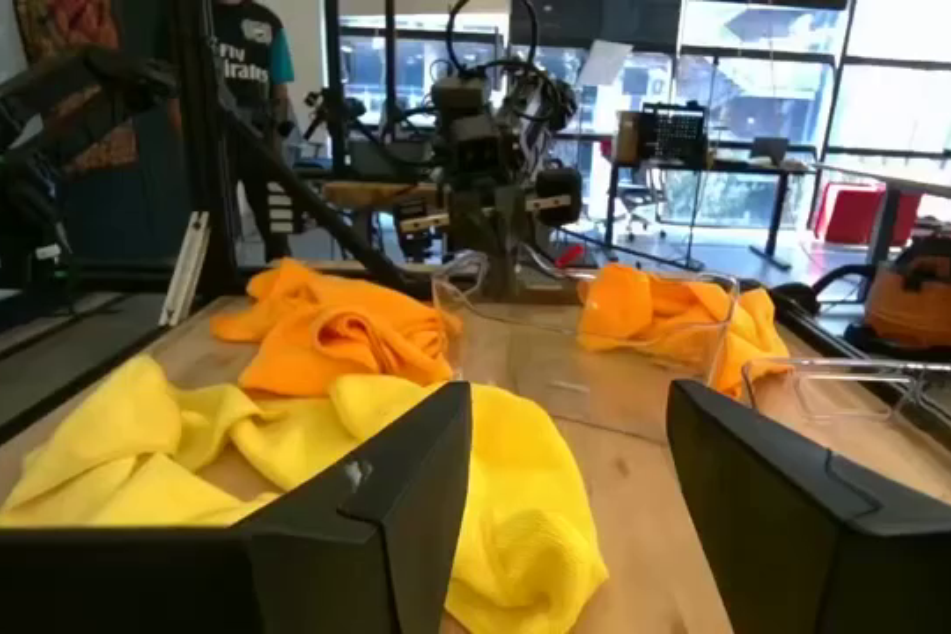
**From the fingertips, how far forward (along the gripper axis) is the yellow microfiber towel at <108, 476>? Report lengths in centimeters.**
20.7cm

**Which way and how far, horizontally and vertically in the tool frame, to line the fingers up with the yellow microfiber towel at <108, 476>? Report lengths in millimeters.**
Left by 283mm, then down by 167mm

